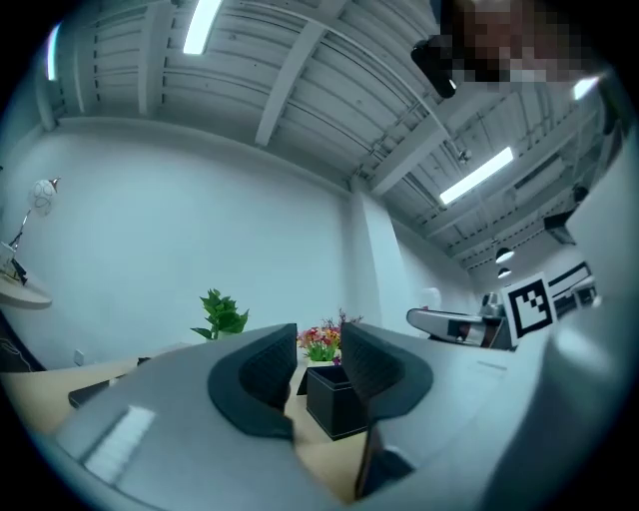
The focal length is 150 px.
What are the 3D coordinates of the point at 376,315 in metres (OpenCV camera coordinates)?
(0.476, 0.525, 1.144)

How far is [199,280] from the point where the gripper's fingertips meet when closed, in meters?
1.114

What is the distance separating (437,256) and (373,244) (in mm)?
2659

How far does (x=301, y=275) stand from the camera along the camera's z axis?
1242 millimetres

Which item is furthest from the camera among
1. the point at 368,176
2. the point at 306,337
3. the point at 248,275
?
the point at 368,176

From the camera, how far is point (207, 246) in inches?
37.43

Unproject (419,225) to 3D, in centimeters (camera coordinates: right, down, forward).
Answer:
(220.9, -60.3, 292.4)

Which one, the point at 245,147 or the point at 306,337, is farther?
the point at 245,147

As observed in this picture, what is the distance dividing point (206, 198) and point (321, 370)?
140.8 cm

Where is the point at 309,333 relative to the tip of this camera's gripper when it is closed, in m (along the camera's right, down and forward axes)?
(-0.040, 0.203, 0.328)

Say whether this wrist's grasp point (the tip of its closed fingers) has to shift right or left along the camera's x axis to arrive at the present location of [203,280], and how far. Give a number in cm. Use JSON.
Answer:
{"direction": "left", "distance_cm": 79.5}

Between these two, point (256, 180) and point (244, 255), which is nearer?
point (244, 255)

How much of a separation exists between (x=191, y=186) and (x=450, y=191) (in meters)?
2.890

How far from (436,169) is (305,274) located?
2508mm

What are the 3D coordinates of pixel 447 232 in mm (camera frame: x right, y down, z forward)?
(3055, -486, 2927)

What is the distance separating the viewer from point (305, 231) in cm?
142.8

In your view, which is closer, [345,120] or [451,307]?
[345,120]

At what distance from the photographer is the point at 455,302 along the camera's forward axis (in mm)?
2734

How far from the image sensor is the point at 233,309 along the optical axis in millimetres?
527

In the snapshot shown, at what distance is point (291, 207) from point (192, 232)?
89.8cm

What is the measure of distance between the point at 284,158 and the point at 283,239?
97.8 cm

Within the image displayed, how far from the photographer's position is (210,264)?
925mm

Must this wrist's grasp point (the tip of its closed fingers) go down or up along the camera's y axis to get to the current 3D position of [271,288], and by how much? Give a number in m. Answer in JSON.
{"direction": "down", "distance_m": 0.221}

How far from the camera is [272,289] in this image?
108.6 cm

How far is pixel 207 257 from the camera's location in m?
0.927

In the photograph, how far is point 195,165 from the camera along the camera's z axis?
1.050 metres

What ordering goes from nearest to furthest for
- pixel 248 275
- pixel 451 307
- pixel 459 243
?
pixel 248 275, pixel 451 307, pixel 459 243
